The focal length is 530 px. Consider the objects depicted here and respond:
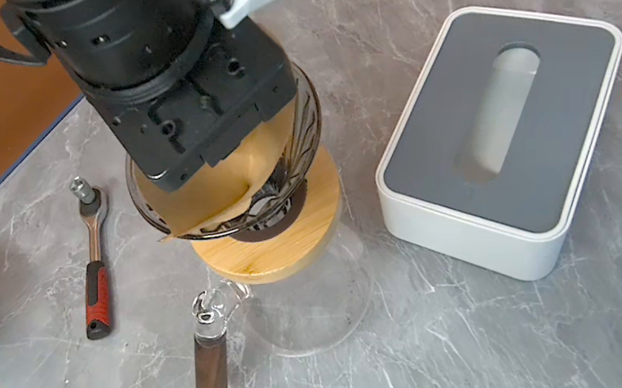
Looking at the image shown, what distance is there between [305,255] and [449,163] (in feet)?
0.459

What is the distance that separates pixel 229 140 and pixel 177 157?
0.021 m

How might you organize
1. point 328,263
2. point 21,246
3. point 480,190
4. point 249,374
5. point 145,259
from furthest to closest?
point 21,246
point 145,259
point 328,263
point 249,374
point 480,190

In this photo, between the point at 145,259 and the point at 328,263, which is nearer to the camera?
the point at 328,263

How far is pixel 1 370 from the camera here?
446mm

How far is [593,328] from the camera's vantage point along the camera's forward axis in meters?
0.377

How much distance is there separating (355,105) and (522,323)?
22.6 cm

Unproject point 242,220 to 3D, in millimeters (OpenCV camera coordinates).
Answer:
(-34, 12, 253)

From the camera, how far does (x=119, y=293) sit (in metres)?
0.460

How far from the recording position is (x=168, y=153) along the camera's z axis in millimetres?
189

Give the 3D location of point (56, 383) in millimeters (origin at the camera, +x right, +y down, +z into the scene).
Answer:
(-218, 151, 430)

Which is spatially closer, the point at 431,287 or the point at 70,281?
the point at 431,287

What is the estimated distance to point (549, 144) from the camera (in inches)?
15.05

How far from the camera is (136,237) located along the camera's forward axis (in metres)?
0.486

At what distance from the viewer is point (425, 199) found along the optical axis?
0.379m

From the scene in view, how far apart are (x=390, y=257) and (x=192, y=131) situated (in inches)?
10.53

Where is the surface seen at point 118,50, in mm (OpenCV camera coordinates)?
(-62, -43, 164)

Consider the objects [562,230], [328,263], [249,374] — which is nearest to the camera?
[562,230]

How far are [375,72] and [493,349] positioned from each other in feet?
0.852

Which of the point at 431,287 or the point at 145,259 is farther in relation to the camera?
the point at 145,259

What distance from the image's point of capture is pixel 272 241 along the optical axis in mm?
308

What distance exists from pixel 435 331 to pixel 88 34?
1.033 feet

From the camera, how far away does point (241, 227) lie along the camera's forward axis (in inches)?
10.10
